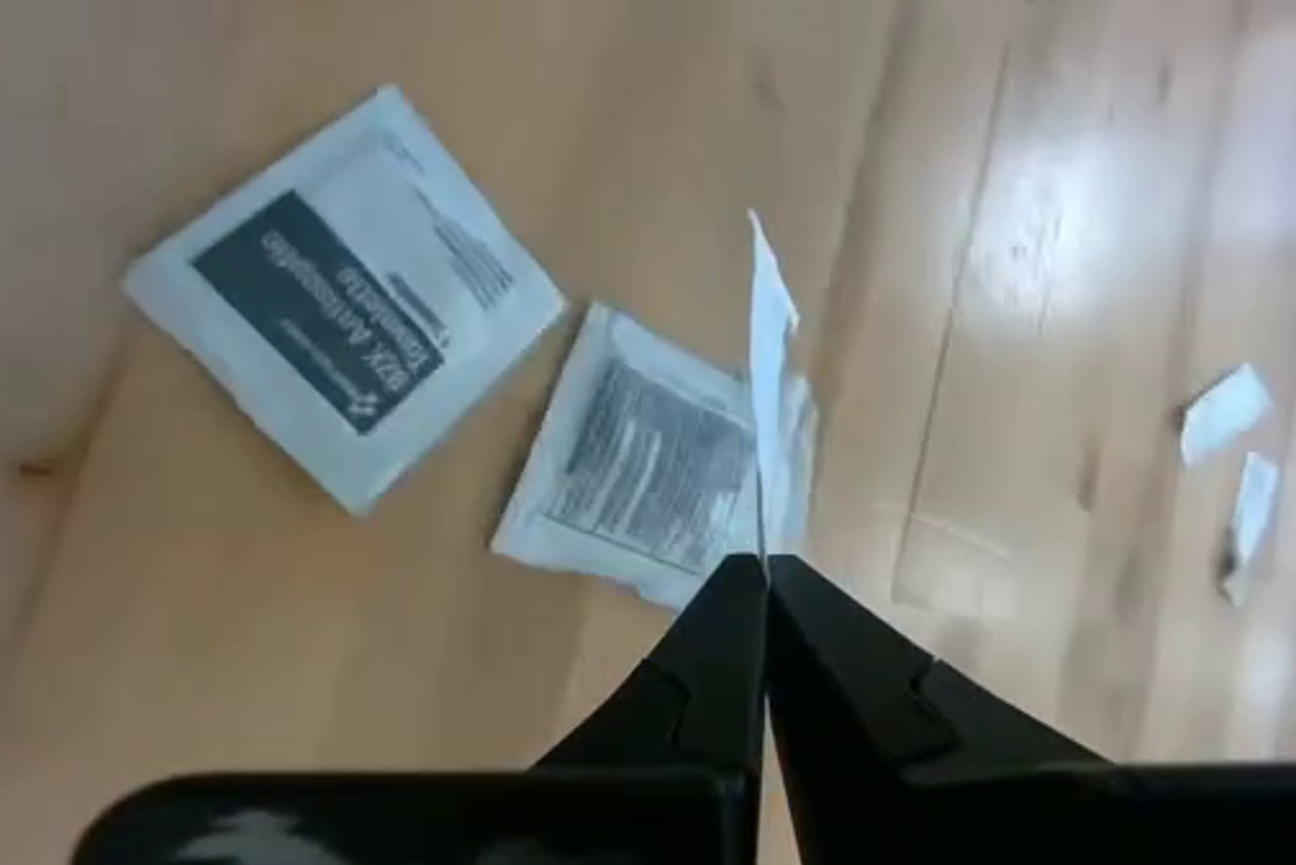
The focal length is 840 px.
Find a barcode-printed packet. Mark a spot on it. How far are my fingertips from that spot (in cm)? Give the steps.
Where the fingertips would meet: at (784, 601), depth ≈ 10.9 cm
Barcode-printed packet: at (350, 291), depth ≈ 14.0 cm
Forward = object depth − fingertip depth = 14.0 − 10.9 = 3.1 cm
Right of the fingertips ≈ -7.0 cm
Down from the fingertips ≈ -4.7 cm
Straight-line distance = √(forward² + right² + down²) = √(3.1² + (-7.0)² + (-4.7)²) = 9.0 cm
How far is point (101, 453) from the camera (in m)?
0.12
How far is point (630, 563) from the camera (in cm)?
17.4
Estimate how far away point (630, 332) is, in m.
0.17
